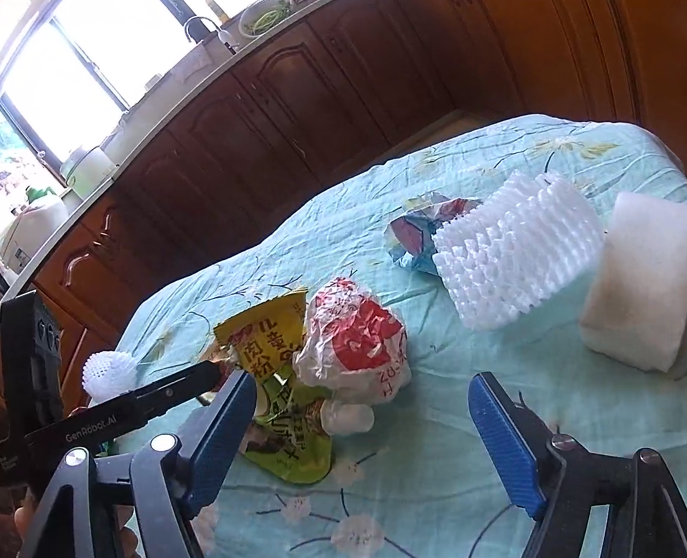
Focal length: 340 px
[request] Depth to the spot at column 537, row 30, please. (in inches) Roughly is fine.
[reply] 21 inches.
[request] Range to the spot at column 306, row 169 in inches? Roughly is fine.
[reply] 55 inches.
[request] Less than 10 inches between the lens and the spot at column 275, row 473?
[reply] Yes.
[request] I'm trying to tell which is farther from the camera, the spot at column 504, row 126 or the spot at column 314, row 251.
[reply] The spot at column 504, row 126.
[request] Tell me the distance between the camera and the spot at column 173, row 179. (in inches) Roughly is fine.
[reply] 50 inches.
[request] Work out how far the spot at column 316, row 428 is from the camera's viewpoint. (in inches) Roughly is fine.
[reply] 7 inches.
